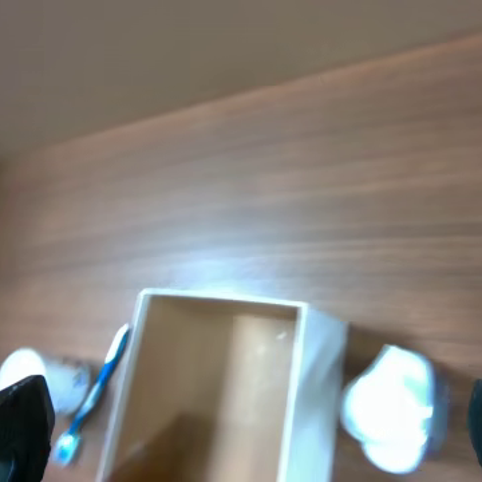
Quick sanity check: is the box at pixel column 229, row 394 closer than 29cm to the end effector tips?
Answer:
No
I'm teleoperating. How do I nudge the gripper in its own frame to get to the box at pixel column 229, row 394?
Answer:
Left: 4.8cm, down: 27.6cm, forward: 28.5cm
